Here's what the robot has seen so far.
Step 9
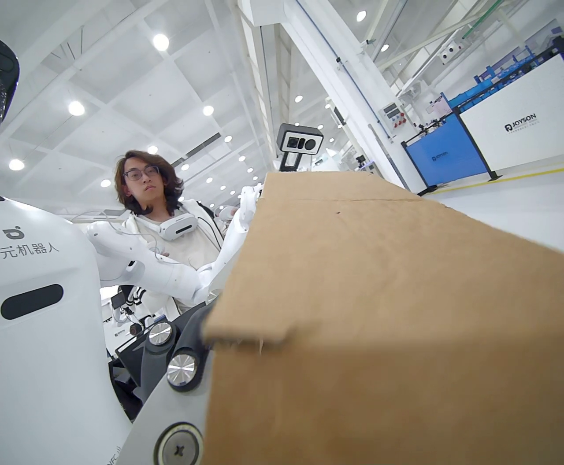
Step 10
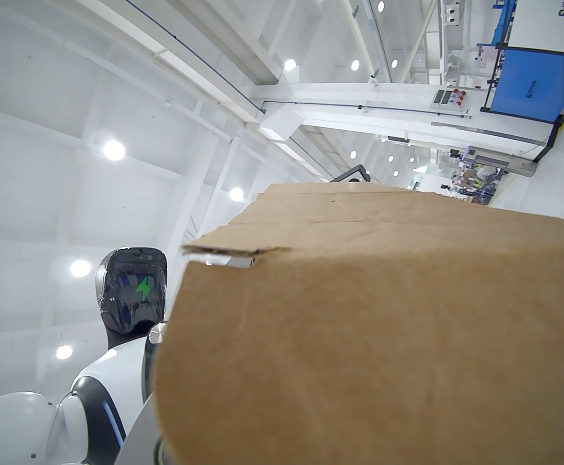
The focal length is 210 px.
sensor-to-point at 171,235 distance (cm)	361
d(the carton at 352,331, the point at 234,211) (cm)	412
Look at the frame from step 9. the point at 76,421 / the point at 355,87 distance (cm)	416
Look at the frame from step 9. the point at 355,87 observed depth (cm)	315
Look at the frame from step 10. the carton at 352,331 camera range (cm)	5
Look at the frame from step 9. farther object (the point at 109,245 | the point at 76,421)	point at 109,245
